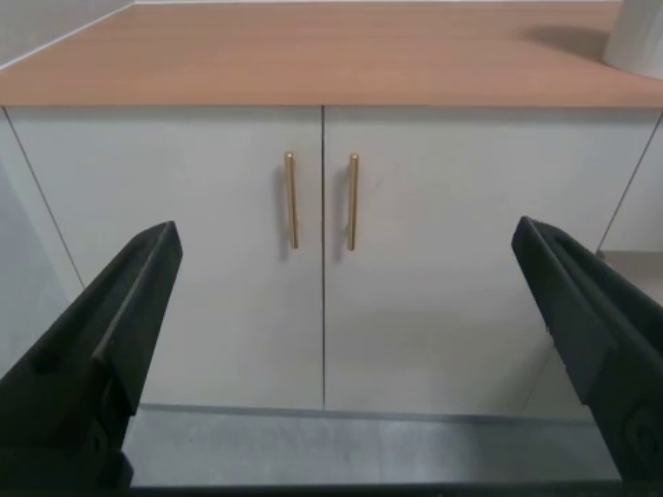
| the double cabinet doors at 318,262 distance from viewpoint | 0.716m |
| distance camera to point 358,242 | 0.687m |
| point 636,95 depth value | 0.533m |
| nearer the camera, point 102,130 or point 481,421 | point 102,130 |
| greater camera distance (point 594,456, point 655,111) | point 594,456 |
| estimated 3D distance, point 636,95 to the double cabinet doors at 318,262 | 0.464m |
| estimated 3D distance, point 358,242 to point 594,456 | 0.822m |
